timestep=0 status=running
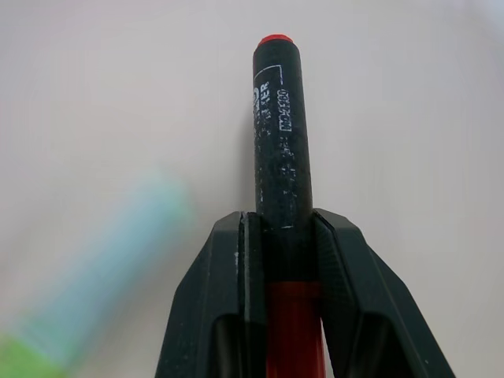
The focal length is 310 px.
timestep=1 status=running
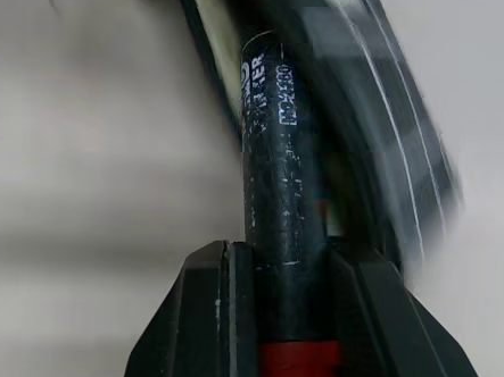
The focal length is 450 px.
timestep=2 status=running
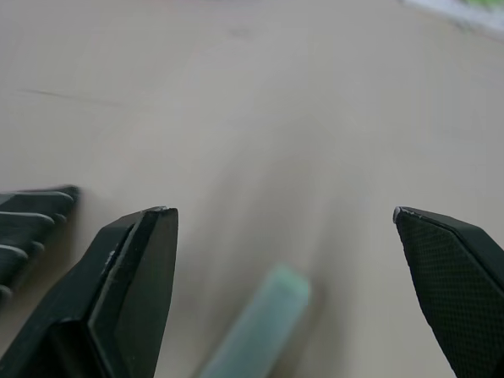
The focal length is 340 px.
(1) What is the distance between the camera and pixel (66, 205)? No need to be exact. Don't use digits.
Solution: Nineteen centimetres.
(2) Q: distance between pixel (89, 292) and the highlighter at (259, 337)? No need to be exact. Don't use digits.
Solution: Twelve centimetres.
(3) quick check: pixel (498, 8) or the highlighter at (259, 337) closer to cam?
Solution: The highlighter at (259, 337).
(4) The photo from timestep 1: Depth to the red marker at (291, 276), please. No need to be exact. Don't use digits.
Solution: Eight centimetres.
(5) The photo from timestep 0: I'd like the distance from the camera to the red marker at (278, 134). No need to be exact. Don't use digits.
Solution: Nine centimetres.
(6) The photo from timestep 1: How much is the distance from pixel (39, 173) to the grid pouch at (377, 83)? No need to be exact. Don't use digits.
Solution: Ten centimetres.
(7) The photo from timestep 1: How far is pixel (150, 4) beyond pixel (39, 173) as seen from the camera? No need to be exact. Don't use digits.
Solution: Three centimetres.
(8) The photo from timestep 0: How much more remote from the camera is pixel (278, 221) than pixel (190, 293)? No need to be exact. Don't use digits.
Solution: Two centimetres.
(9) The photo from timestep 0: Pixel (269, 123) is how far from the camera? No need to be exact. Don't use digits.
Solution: Nine centimetres.
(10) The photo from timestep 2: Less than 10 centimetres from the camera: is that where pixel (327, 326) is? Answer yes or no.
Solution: No.
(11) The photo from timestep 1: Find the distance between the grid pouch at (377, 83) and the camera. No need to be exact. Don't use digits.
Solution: Eleven centimetres.
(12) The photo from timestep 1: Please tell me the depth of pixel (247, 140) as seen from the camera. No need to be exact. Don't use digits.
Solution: Ten centimetres.
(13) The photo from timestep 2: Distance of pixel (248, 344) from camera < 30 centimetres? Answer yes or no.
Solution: Yes.
